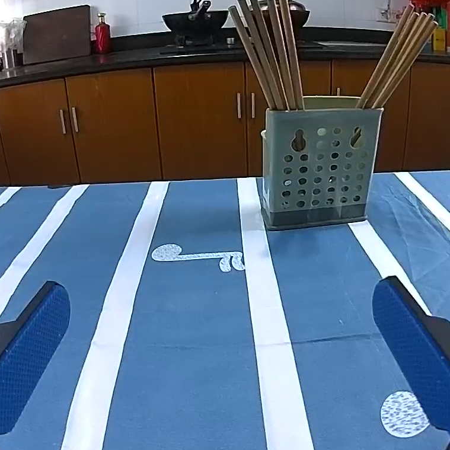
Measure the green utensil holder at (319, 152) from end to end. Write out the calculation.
Actual span: about 15.5 cm
Opposite edges: (322, 96), (322, 225)
Span in the image = 225 - 96 = 129 px
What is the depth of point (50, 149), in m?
1.528
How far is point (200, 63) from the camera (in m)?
1.453
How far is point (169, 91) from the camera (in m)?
1.484
